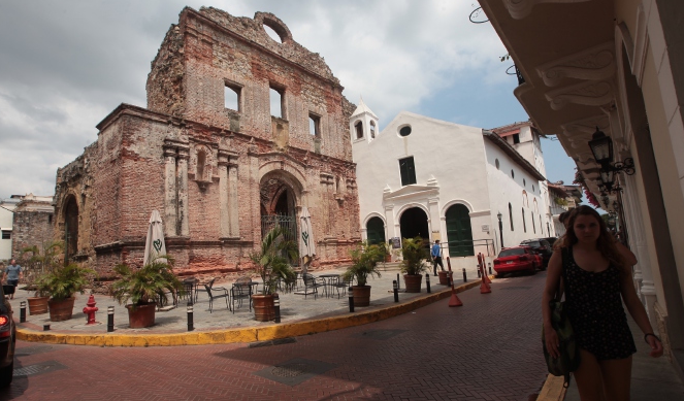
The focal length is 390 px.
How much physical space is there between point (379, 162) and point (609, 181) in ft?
66.5

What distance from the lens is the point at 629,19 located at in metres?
3.41

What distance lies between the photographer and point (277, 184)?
2475 centimetres

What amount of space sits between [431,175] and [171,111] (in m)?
15.4

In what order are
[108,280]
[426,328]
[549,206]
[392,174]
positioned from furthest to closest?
[549,206] → [392,174] → [108,280] → [426,328]

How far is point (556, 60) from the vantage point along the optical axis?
527cm

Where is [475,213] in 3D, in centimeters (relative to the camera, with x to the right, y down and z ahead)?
(772, 78, 2318)

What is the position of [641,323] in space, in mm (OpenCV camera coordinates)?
(1928, 792, 2609)

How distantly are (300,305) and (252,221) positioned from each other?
9.21 m

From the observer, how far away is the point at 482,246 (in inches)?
899

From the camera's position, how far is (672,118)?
2444 millimetres

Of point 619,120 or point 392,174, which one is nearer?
point 619,120

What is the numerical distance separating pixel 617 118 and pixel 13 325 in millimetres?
9006

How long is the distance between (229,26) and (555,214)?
1703 inches

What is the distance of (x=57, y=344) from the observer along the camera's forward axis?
298 inches

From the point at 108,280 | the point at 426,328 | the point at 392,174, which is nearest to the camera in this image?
the point at 426,328

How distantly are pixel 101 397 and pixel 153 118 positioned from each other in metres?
13.8

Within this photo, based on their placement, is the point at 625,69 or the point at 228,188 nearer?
the point at 625,69

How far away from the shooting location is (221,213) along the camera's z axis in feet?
57.9

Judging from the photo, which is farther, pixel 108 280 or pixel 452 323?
pixel 108 280

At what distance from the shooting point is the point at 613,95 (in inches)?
227

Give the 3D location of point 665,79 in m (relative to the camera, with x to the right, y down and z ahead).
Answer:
(1.97, -0.73, 2.45)

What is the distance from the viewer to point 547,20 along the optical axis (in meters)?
4.49
